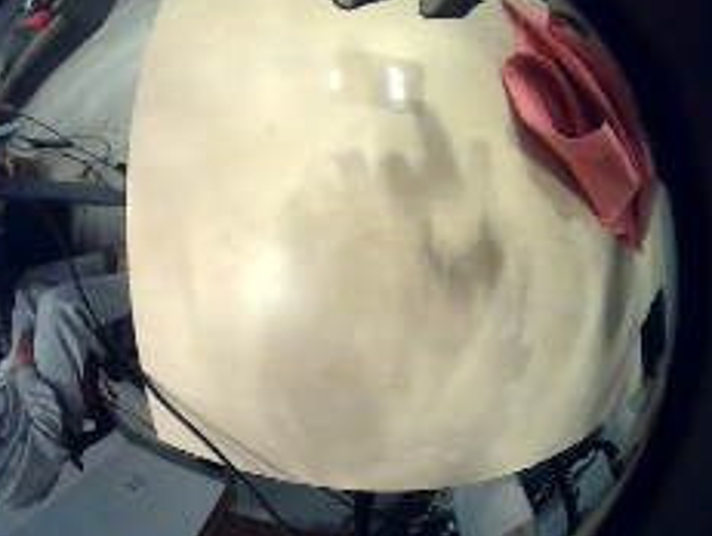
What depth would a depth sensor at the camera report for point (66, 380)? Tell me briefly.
About 10.3 inches from the camera.

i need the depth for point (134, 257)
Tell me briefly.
5.4 inches.

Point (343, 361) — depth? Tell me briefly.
6.4 inches from the camera.

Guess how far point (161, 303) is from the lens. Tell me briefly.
About 5.7 inches from the camera.

